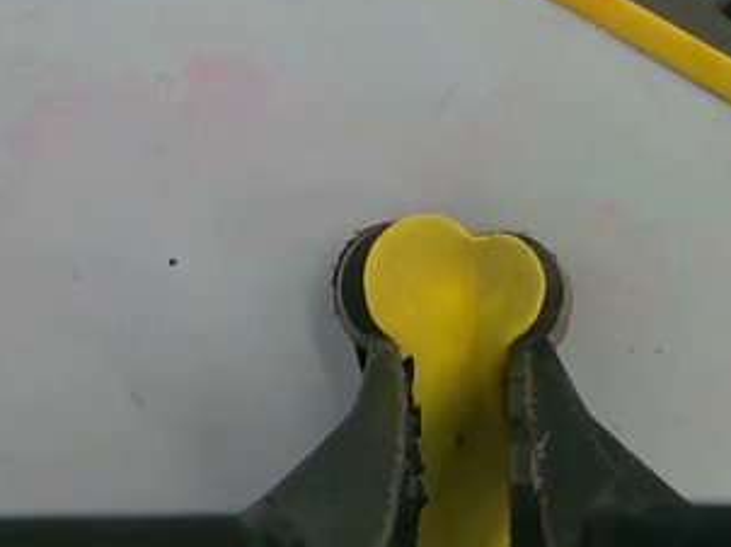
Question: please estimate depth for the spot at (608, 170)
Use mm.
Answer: 153 mm, roughly.

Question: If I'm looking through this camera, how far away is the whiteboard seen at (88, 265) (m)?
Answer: 0.176 m, roughly.

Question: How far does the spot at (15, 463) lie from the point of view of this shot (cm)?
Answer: About 18.8 cm from the camera.

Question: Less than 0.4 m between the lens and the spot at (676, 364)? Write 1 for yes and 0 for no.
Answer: 1

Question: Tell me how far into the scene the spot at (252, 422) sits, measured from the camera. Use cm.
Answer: Approximately 17.4 cm.

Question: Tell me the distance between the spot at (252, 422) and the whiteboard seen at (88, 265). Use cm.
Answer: Roughly 4.0 cm in a straight line.

